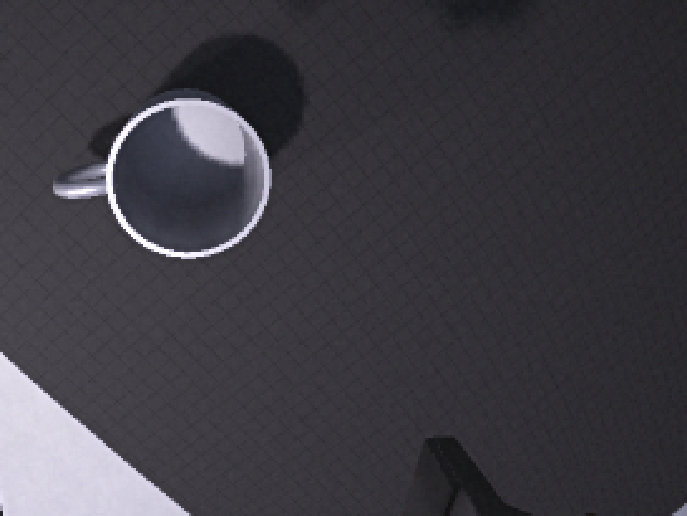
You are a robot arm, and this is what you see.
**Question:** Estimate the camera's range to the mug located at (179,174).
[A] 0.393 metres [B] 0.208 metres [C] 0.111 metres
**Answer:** [A] 0.393 metres

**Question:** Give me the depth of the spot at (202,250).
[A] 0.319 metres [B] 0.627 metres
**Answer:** [A] 0.319 metres

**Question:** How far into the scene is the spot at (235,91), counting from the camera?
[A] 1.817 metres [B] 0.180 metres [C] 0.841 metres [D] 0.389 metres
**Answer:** [D] 0.389 metres

